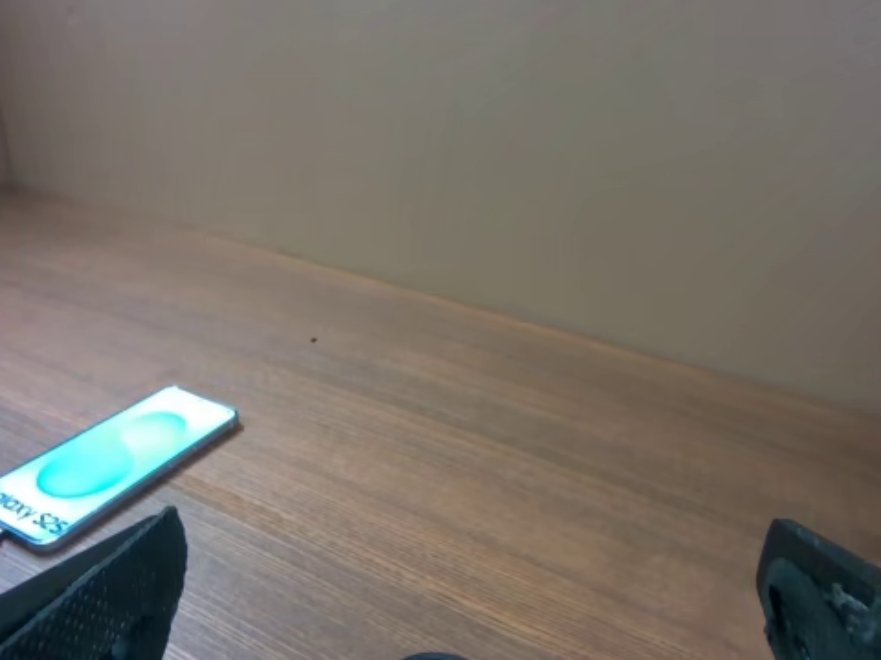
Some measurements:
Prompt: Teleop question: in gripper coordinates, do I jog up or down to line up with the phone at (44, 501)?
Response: To aim directly at the phone at (44, 501), the end effector must shift, in its own frame, down.

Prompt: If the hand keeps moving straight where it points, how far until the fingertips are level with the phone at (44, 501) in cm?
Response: The approach-axis offset between the TCP and the phone is 18.3 cm.

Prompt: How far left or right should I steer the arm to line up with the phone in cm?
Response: The sideways correction needed to align the end effector with the phone is 23.8 cm to the left.

